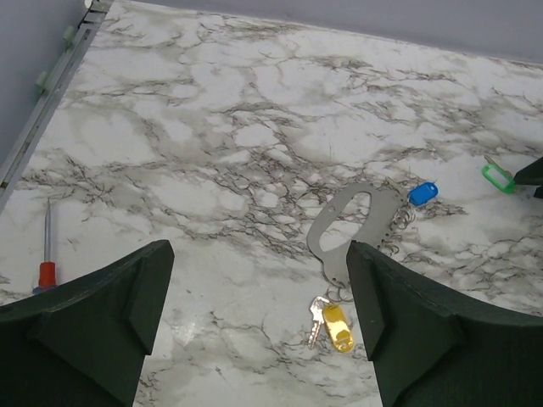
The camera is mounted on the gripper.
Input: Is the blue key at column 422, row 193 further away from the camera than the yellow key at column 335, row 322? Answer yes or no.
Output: Yes.
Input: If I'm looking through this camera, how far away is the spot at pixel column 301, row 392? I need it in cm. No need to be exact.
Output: 31 centimetres.
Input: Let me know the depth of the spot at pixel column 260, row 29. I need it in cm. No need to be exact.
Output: 55 centimetres.
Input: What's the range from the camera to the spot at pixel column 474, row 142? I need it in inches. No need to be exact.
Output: 19 inches.
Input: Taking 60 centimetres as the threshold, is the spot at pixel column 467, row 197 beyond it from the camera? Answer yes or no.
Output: No.
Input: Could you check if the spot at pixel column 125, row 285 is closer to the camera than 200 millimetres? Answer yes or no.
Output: Yes.
